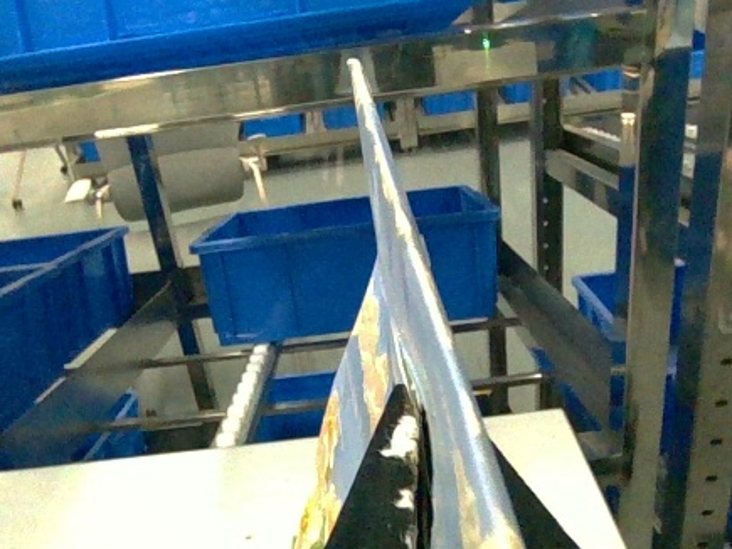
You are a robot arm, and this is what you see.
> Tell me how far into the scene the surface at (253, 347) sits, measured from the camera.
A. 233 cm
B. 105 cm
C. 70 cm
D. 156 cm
B
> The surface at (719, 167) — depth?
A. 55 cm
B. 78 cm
A
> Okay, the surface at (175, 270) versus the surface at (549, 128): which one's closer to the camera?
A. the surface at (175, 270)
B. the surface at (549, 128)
B
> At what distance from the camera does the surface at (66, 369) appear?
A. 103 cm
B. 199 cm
A
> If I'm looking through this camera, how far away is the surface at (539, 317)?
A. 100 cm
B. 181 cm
A
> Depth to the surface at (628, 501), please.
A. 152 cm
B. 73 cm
B
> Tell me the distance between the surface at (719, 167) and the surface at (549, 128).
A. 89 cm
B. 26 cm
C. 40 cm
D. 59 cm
D
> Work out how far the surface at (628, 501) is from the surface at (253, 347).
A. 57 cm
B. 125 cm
A
